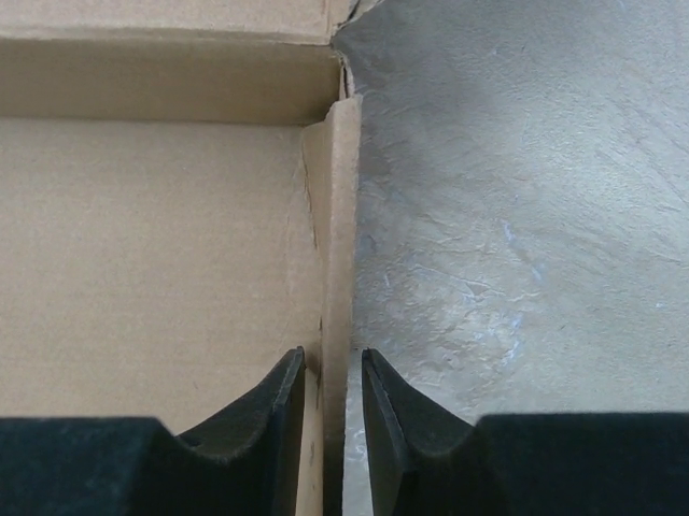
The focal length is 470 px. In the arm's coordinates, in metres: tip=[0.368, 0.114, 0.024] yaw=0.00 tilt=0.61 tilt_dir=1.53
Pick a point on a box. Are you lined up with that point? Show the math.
Box: at (117, 139)
Where the gripper would land if it went straight down: (334, 347)
Offset right in the image ≈ -0.066 m
Offset up in the image ≈ 0.065 m
Image right, in the arm's axes = (cos(yaw), sin(yaw)) = (cos(0.00), sin(0.00)) = (1.000, 0.000)
Image up, in the arm's axes = (-sin(yaw), cos(yaw)) = (0.000, 1.000)
Move = offset right · image right + offset up · image up = -0.066 · (1.000, 0.000) + 0.065 · (0.000, 1.000) = (-0.066, 0.065) m
Goal = tip + move = (0.368, 0.114) + (-0.066, 0.065) = (0.302, 0.179) m
Length of the move = √((-0.066)² + 0.065²) = 0.093 m
Lined up (within 0.02 m)? 0.093 ≥ 0.02, so no
